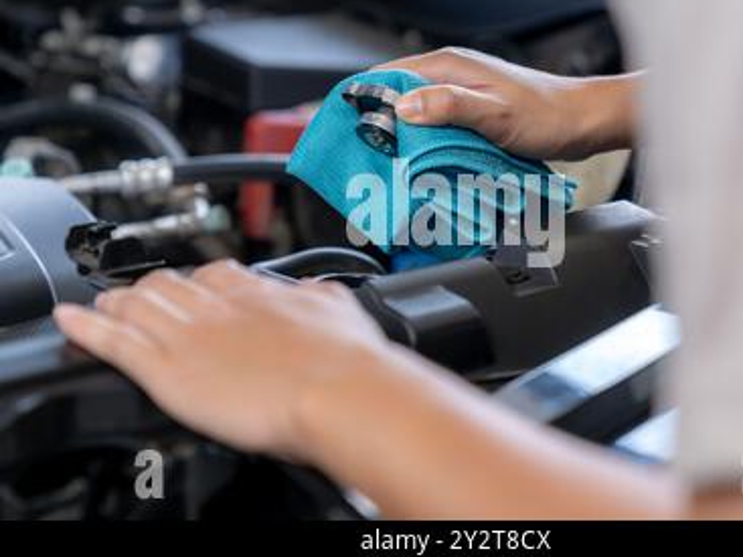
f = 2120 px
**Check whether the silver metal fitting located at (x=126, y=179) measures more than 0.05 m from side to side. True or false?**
False.

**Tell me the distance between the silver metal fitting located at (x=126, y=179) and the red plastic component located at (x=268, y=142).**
Around 0.26 m.

